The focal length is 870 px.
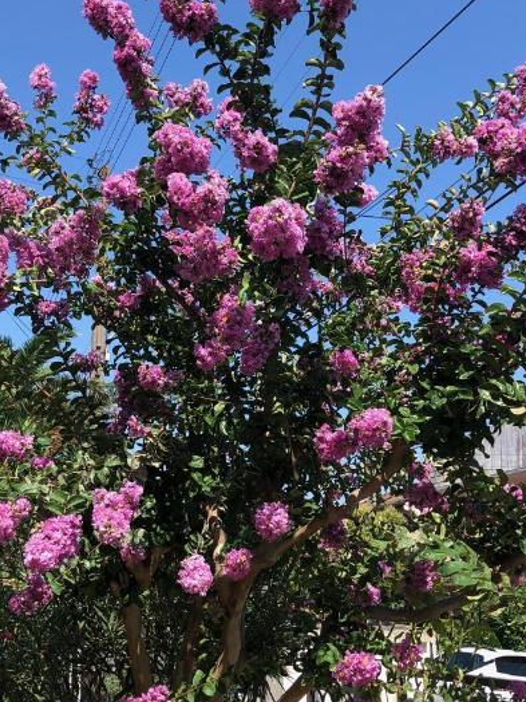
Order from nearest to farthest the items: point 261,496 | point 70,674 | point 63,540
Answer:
point 63,540, point 261,496, point 70,674

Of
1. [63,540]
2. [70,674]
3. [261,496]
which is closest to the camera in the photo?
[63,540]

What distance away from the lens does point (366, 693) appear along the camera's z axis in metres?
3.22

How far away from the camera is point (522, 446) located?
73.3 ft

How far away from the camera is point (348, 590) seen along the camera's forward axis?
322 cm

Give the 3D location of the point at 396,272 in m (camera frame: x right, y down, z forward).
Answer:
(0.47, -0.27, 3.04)

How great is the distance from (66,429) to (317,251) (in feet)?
3.75

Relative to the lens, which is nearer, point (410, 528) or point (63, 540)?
point (63, 540)

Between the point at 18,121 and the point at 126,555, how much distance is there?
172 cm

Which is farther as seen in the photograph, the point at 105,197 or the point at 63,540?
the point at 105,197

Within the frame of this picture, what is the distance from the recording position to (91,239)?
10.2 ft

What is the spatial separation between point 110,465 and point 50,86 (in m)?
1.67

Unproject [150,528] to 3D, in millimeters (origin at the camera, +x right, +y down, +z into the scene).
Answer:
(-359, 567, 2787)

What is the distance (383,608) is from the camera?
124 inches

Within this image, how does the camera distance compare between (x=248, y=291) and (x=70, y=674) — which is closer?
(x=248, y=291)

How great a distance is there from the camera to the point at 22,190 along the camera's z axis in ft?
11.2

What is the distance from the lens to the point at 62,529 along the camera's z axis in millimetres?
2485

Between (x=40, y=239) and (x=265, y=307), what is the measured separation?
1001 mm

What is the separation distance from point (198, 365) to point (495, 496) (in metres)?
1.05

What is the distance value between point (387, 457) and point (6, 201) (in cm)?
173

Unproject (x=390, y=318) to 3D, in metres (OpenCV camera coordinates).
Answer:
(0.46, -0.12, 3.16)

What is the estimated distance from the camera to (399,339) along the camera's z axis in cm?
302

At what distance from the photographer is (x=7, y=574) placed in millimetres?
3964
